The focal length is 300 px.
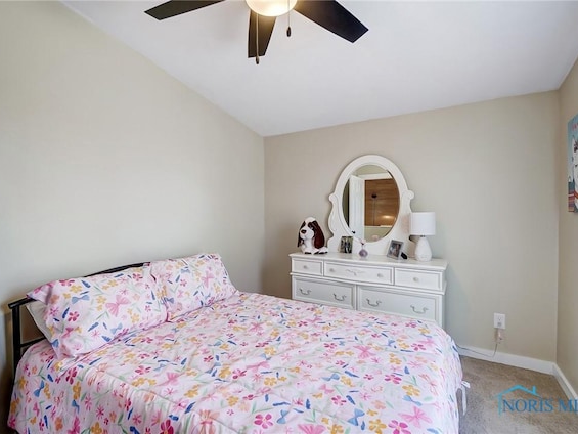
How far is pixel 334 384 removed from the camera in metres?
1.21

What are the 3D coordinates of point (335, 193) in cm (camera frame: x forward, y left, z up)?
(329, -50, 25)

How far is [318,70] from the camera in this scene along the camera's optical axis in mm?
2382

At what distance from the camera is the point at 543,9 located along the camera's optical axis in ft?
5.50

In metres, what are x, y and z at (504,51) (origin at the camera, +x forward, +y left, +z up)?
(2.02, -1.43, 1.10)

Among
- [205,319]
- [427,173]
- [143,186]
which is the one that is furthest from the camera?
[427,173]

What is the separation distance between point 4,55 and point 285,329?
7.31 feet

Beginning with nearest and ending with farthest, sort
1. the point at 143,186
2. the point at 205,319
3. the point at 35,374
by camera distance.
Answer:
the point at 35,374 < the point at 205,319 < the point at 143,186

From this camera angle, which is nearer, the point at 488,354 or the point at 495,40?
the point at 495,40

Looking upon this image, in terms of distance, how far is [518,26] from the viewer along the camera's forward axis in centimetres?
180

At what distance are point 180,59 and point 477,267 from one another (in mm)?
3095

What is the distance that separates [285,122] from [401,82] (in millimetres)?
1289

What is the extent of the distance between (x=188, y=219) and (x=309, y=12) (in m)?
1.95

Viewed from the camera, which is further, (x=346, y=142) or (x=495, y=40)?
(x=346, y=142)

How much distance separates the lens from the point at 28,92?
172cm

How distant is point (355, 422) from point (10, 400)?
193 centimetres

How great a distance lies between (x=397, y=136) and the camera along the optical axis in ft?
9.83

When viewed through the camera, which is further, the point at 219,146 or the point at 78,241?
the point at 219,146

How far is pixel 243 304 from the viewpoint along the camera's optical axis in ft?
7.30

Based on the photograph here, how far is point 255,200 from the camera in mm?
3650

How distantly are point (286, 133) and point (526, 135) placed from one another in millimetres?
2283

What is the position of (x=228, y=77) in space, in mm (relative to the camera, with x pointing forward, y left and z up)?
(2569, 527, 1212)

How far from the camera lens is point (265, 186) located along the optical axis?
12.4 feet
